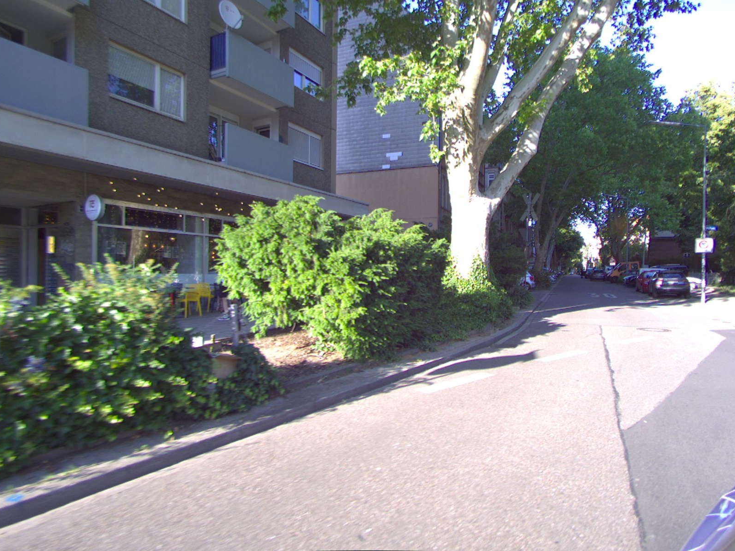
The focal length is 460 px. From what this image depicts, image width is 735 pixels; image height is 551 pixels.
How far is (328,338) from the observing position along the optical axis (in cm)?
654

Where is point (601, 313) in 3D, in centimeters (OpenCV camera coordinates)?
(758, 119, 1474)

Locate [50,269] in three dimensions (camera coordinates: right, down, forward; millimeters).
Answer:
(-8219, -141, 11860)

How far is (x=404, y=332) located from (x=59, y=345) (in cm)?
499

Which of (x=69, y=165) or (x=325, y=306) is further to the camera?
(x=69, y=165)

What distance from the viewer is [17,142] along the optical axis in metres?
8.39

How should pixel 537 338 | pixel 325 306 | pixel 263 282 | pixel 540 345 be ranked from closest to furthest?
pixel 325 306, pixel 263 282, pixel 540 345, pixel 537 338

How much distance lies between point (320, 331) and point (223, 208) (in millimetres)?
9034

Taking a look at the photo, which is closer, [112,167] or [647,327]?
[112,167]

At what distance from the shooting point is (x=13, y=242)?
39.3 ft

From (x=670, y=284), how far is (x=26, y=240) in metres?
28.5

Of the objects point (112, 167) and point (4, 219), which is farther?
point (4, 219)

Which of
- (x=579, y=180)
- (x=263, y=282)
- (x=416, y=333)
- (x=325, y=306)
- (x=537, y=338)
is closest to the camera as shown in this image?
(x=325, y=306)

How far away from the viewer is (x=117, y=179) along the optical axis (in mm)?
11501

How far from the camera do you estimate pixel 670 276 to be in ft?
81.2

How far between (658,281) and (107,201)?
2630cm

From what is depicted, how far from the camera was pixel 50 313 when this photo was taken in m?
3.55

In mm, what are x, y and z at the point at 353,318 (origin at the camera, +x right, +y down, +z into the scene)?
(-183, 565, 6177)

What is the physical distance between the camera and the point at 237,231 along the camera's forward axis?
6857 mm

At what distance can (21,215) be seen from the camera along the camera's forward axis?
12097 mm

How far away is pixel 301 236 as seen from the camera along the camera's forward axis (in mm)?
6133

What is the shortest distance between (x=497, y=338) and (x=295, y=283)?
5386 mm

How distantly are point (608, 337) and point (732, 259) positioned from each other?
26.2 m
